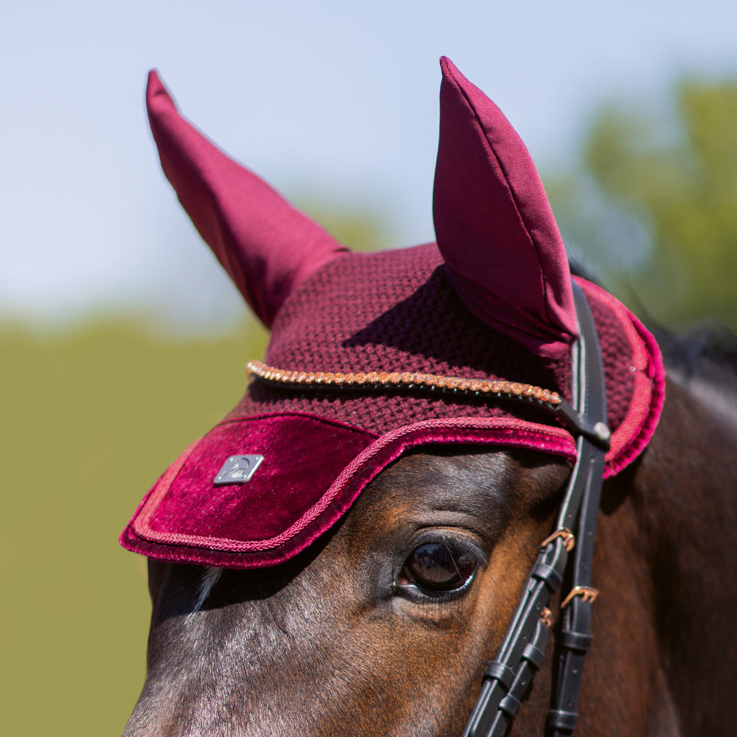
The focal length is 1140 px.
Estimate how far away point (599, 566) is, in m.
0.749
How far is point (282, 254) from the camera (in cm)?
88.0
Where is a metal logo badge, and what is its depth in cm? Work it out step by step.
Location: (238, 469)
Endpoints: (212, 482), (263, 457)
Size in the image = sqrt((263 - 212)^2 + (482 - 457)^2) = 57 px
Physical size ≈ 3.4 cm
Depth = focal length * physical size / size in the image = 1140 * 3.4 / 57 = 68.0 cm
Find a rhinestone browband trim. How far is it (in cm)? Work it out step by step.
Location: (402, 381)
Endpoints: (248, 372), (559, 396)
Size in the image = sqrt((559 - 248)^2 + (396 - 372)^2) = 312 px
Physical size ≈ 19.4 cm
Depth = focal length * physical size / size in the image = 1140 * 19.4 / 312 = 70.9 cm
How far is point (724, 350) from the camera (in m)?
0.968
